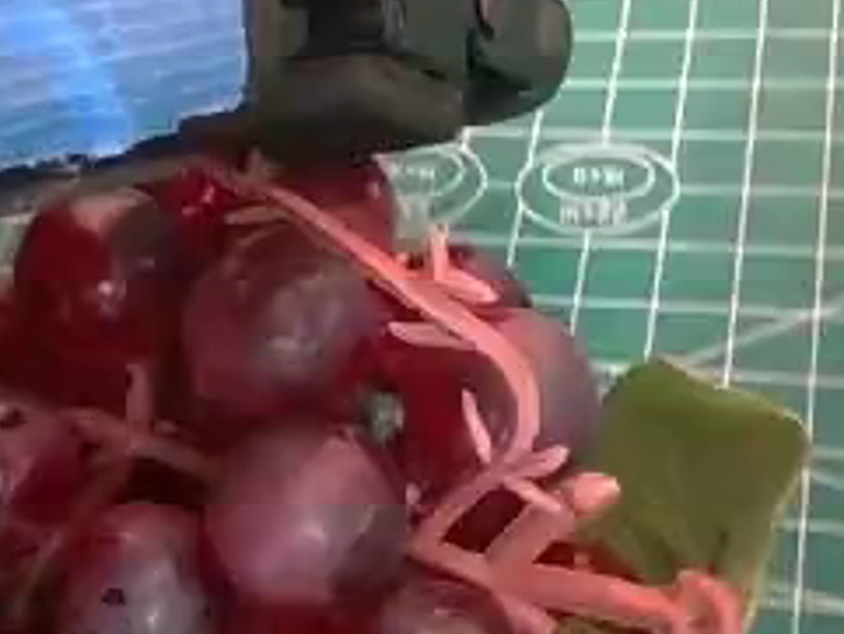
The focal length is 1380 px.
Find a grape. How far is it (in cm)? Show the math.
Location: (239, 502)
Edges: (218, 560), (383, 468)
Size in the image = √((383 − 218)² + (560 − 468)²) = 189 px
Actual size ≈ 1.6 cm
Depth = focal length × actual size ÷ size in the image = 1380 × 1.6 ÷ 189 = 11.7 cm
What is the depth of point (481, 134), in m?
0.195
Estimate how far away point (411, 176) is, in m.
0.195
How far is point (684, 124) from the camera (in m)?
0.187
